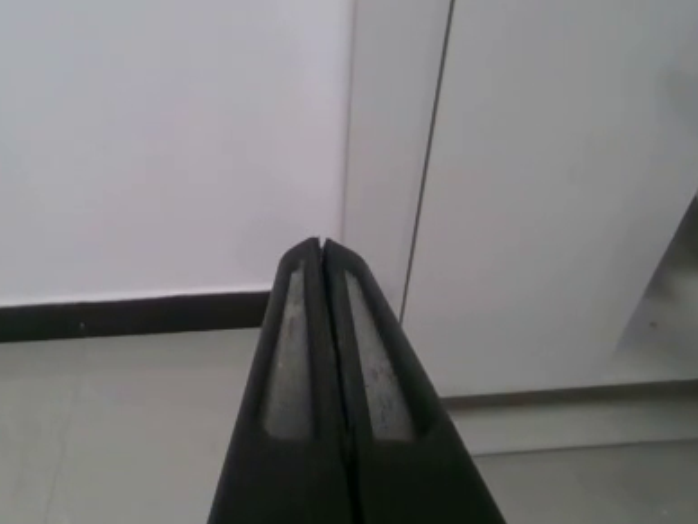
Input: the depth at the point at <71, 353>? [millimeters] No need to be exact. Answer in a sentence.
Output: The point at <71, 353> has a depth from the camera of 866 millimetres.
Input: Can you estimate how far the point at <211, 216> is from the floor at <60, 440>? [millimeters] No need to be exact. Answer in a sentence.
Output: The distance from the floor at <60, 440> to the point at <211, 216> is 379 millimetres.
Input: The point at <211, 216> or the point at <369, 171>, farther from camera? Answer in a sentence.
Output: Between the point at <211, 216> and the point at <369, 171>, the more distant from the lens is the point at <211, 216>.
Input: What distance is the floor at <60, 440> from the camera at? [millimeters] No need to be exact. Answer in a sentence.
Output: Relative to the camera, the floor at <60, 440> sits at a depth of 765 millimetres.
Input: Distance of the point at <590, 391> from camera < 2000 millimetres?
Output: yep
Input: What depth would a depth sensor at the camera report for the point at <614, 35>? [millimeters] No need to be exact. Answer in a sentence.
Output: From the viewpoint of this photo, the point at <614, 35> is 475 millimetres away.
